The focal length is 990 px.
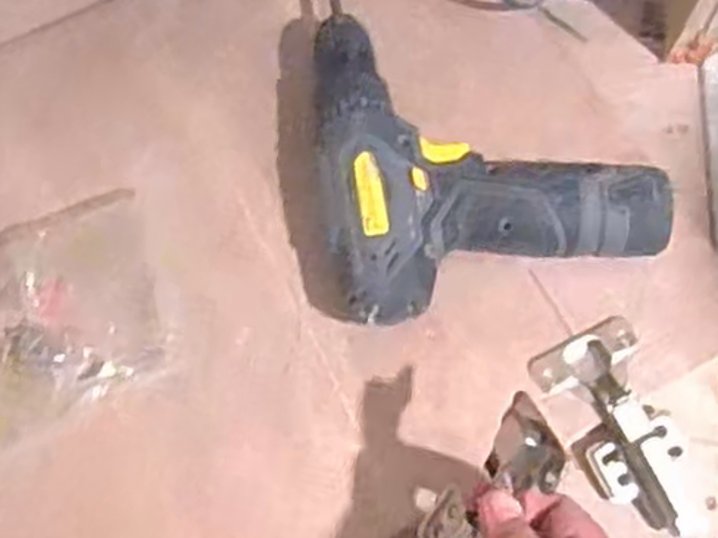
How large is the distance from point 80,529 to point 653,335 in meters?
0.329

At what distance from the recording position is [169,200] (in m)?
0.580

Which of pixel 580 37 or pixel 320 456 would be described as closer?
pixel 320 456

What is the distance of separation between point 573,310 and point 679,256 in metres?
0.073

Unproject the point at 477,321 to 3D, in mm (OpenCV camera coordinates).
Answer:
(66, 29, 556)

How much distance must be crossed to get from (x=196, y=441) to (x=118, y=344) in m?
0.068

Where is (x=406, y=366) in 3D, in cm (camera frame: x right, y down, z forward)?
(2.6, 5.4, 55.0)

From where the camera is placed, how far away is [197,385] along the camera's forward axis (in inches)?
21.42

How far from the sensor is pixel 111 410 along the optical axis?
0.538 metres

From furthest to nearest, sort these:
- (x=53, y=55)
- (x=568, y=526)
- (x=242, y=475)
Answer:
1. (x=53, y=55)
2. (x=242, y=475)
3. (x=568, y=526)

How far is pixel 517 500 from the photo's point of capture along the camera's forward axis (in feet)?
1.471

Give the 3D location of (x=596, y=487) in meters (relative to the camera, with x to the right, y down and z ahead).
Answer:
(0.128, 0.118, 0.540)

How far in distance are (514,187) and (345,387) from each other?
143mm

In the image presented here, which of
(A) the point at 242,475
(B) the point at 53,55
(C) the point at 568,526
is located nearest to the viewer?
(C) the point at 568,526

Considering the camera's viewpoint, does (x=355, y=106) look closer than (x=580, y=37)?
Yes

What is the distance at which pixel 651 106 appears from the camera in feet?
2.070

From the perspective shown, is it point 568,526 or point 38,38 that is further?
point 38,38

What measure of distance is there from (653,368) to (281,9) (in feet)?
1.047

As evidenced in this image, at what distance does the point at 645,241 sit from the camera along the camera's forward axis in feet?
1.772

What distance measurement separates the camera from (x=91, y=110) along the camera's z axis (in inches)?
23.81

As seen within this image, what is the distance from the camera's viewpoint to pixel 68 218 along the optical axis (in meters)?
0.562

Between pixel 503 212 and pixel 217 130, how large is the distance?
18.5 centimetres

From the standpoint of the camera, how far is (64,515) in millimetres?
526
